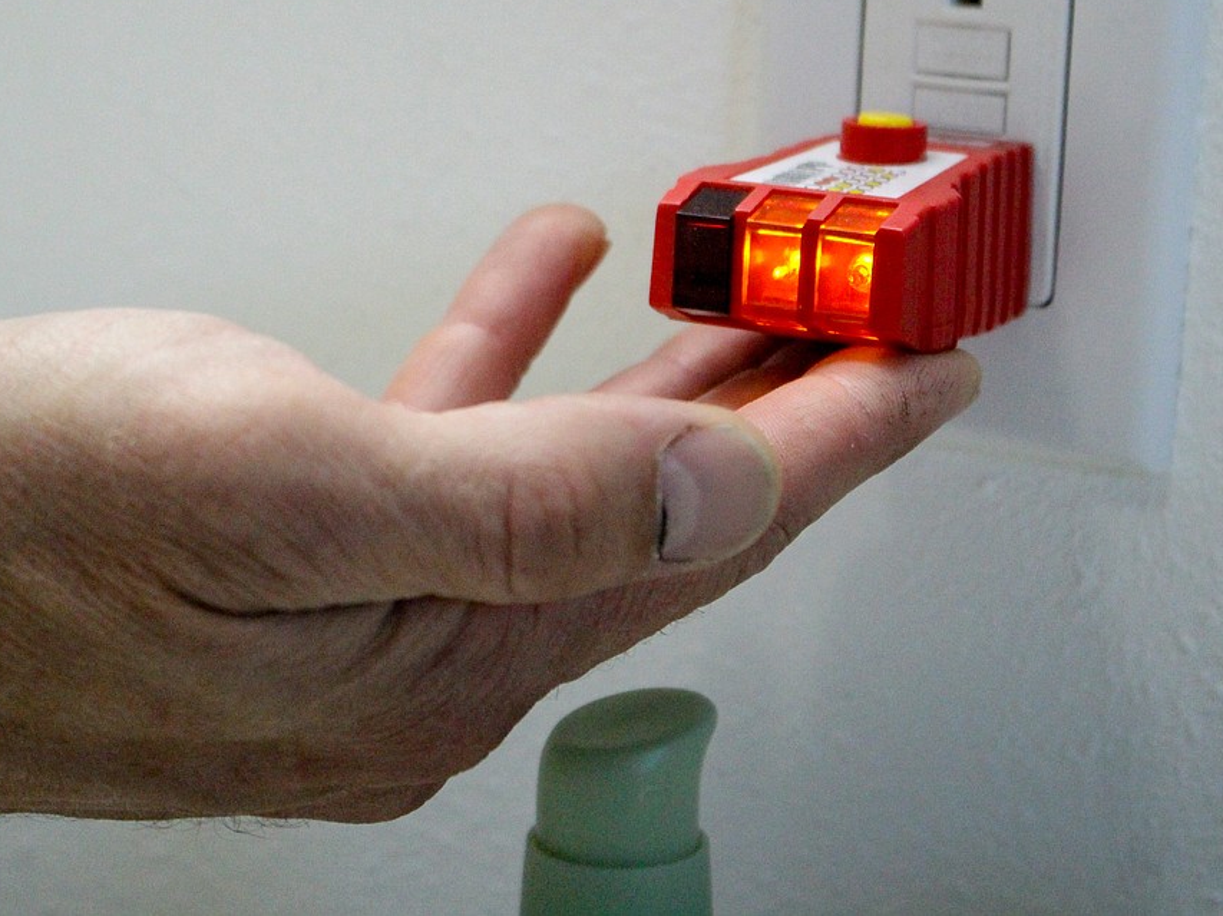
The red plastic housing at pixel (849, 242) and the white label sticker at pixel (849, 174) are 0.9 inches apart.
